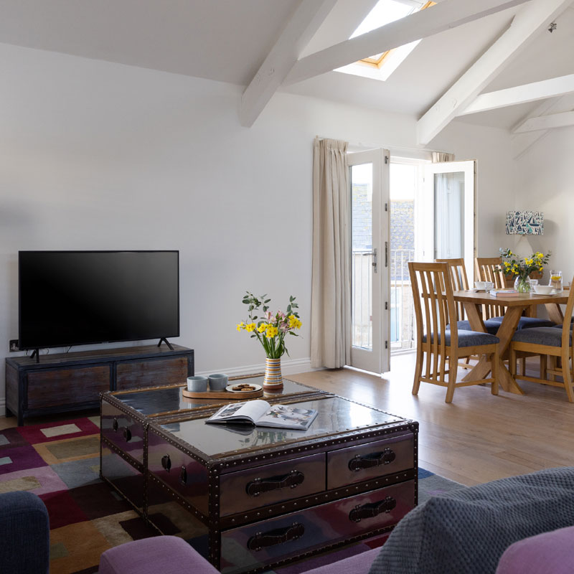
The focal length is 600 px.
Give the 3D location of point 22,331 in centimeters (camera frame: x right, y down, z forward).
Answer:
(-179, 30, 406)

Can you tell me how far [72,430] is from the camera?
12.8ft

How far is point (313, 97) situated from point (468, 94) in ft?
5.24

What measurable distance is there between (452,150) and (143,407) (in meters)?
5.45

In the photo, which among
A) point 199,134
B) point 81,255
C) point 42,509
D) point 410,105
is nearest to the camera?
point 42,509

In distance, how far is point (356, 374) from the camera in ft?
18.4

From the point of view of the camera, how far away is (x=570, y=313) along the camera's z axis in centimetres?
458

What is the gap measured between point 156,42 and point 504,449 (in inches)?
145

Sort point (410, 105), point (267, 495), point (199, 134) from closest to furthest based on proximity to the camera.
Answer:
point (267, 495)
point (199, 134)
point (410, 105)

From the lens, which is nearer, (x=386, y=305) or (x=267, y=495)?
(x=267, y=495)

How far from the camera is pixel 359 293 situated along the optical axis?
5.87 metres

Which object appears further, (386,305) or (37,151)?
(386,305)

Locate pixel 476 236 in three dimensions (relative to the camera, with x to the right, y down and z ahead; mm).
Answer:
(2097, -559, 6641)

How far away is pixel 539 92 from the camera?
598cm

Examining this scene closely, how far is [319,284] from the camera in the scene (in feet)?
19.0

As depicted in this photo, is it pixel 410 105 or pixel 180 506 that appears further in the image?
pixel 410 105

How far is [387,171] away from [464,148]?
2.07 meters

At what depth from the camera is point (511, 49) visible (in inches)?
222

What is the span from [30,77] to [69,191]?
0.82 m

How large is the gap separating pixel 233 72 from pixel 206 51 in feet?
1.22

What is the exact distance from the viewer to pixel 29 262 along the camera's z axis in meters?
4.07

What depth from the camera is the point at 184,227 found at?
196 inches

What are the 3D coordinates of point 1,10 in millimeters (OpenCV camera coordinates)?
(-1857, -1796, 3902)
